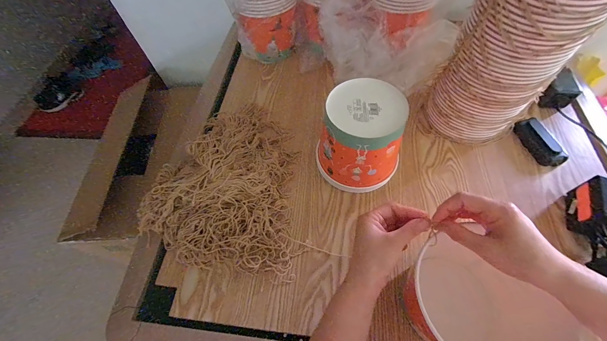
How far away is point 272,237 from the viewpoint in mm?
441

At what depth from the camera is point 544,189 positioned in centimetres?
47.7

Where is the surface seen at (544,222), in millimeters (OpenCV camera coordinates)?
(417, 90, 450)

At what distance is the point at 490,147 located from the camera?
52.9cm

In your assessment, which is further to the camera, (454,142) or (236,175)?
(454,142)

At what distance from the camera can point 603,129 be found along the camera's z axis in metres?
0.56

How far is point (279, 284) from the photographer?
16.59 inches

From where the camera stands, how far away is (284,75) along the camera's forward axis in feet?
2.18

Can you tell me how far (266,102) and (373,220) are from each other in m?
0.41

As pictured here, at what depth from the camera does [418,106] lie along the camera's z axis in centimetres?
58.4

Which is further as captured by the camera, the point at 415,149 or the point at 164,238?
the point at 415,149

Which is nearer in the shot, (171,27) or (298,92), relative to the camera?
(298,92)

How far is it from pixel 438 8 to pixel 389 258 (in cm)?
57.1

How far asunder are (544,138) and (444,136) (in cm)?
17.7

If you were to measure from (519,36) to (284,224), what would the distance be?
1.458ft

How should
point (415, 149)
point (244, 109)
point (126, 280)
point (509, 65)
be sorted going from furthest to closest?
point (244, 109), point (415, 149), point (126, 280), point (509, 65)

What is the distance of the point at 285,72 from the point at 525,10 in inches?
18.67

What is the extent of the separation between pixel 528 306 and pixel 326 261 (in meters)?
0.30

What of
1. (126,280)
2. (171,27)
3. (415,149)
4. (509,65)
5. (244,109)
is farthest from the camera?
(171,27)

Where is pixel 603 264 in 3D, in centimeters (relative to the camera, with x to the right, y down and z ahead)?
(44.7, 14.1, 38.8)

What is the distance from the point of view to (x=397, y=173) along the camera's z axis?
51.4 cm

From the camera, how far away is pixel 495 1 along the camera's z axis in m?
0.36

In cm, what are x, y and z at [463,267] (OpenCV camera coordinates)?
(25.2, 15.3, 41.0)
